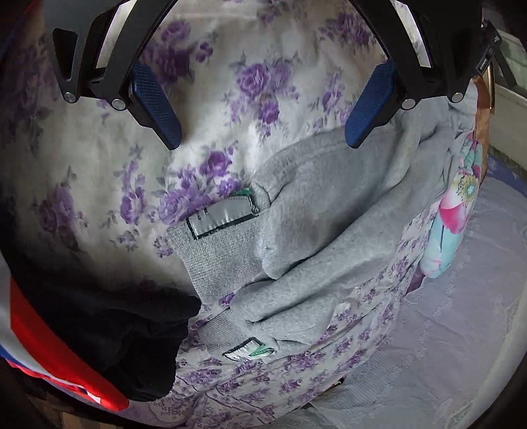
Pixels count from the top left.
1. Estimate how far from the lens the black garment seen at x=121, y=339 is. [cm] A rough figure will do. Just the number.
9
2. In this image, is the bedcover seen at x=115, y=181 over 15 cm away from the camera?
No.
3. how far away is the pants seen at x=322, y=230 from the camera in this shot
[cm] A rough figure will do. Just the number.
17
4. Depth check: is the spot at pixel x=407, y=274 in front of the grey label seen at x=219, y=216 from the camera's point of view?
No.
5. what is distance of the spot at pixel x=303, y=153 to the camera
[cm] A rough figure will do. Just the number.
15
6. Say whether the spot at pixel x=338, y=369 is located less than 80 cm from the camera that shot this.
Yes.
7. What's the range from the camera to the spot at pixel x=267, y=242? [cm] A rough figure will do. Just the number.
14
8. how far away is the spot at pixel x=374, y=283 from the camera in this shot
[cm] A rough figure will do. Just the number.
41
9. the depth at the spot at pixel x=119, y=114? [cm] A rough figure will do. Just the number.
8
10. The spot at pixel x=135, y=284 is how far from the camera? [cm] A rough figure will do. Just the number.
12
